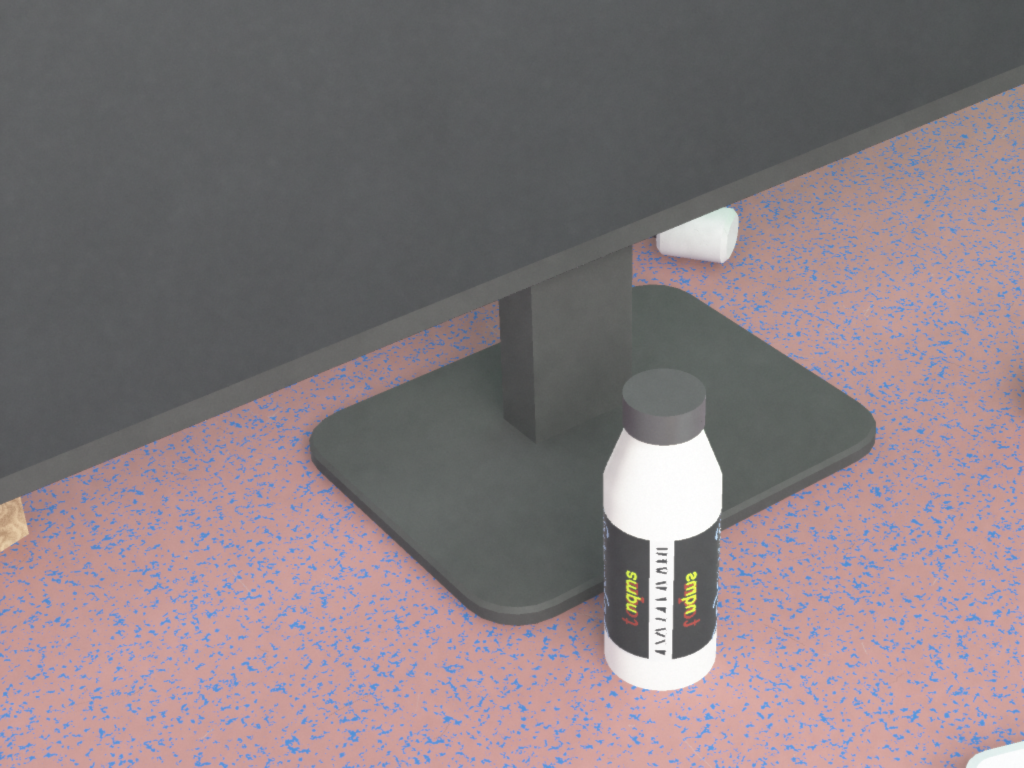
does the camera sit more than 29 cm from the bottle at (x=662, y=535)
True or false?
True.
distance from camera to the monitor at (x=422, y=204), in cm?
74
From the viewpoint of this shot, is the spot at pixel (x=493, y=319) under 240 cm away? True or false?
True.
